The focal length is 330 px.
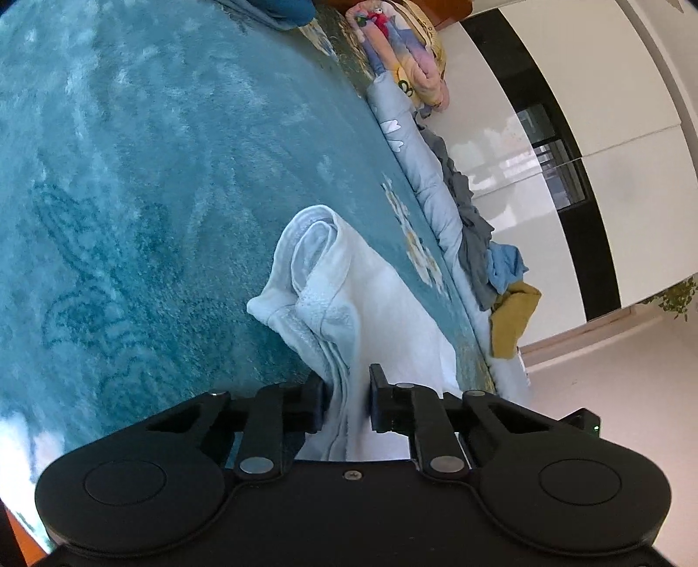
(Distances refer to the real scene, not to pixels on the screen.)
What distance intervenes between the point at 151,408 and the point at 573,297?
2.26 m

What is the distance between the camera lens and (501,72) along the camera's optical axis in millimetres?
1475

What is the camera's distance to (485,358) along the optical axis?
687 millimetres

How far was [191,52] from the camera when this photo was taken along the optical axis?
15.4 cm

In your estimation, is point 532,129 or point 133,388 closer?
point 133,388

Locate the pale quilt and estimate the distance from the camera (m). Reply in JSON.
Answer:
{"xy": [432, 196], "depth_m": 0.627}

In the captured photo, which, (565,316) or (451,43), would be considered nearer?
(451,43)

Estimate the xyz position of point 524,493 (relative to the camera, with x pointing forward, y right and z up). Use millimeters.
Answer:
(47, 33, -39)

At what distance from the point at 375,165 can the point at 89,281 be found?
0.44 m

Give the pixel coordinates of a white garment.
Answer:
(375, 301)

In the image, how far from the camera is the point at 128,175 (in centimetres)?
10.4

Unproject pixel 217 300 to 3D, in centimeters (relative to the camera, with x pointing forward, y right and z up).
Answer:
(13.2, -5.9, -0.4)

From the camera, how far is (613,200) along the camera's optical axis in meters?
1.49

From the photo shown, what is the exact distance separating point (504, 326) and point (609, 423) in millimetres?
2720

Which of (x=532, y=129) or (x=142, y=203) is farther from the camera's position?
(x=532, y=129)

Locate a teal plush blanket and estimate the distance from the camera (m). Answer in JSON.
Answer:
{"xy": [131, 196], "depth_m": 0.104}

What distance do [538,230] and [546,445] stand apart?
2043mm

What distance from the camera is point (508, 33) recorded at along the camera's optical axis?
4.448 feet

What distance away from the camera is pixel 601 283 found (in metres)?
1.69

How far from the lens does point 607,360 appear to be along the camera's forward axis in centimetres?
272.9
